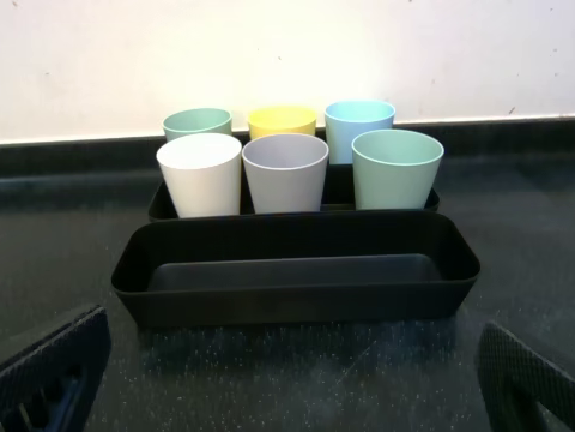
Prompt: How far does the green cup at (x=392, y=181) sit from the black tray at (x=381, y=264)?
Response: around 71 millimeters

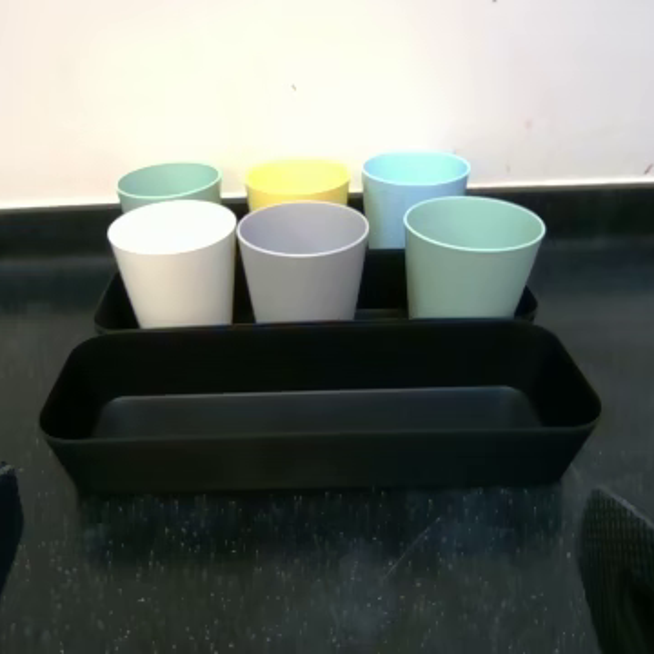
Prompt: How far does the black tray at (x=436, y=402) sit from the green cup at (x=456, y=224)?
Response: around 110 millimeters

